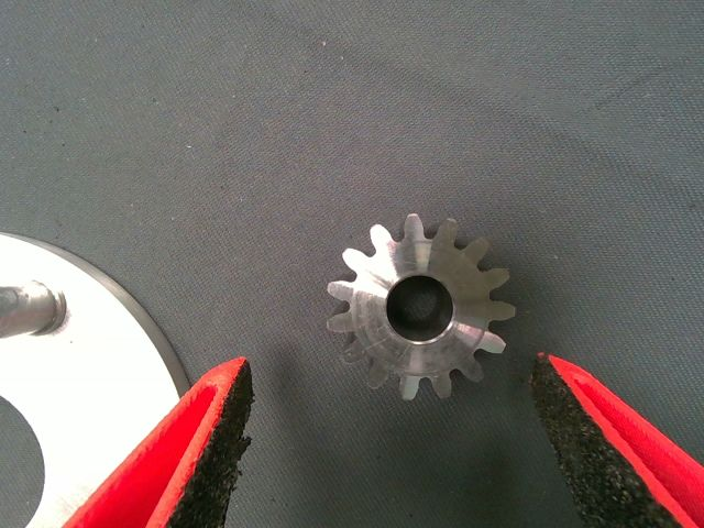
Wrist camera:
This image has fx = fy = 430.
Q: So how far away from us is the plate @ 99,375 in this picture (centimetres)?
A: 11.7
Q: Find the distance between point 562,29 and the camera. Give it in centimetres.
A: 11.4
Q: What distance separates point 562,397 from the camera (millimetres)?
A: 84
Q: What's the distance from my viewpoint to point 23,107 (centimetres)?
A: 12.1
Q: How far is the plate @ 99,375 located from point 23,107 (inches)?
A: 3.2
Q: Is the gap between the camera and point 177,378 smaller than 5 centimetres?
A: No.
